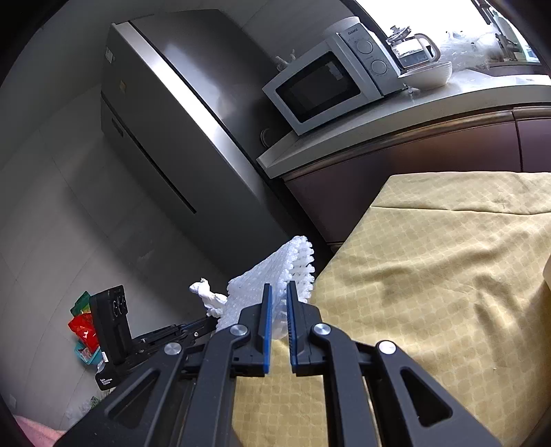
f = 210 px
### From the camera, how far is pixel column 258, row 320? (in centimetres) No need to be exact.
9 centimetres.

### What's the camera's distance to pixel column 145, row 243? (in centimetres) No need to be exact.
I'd estimate 121 centimetres.

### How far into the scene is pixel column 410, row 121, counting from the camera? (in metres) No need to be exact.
Approximately 0.33 metres.

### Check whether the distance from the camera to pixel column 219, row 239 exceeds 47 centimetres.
Yes.

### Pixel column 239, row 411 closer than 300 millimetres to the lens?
Yes.

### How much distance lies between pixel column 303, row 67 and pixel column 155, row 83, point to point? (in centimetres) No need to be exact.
Around 49 centimetres.

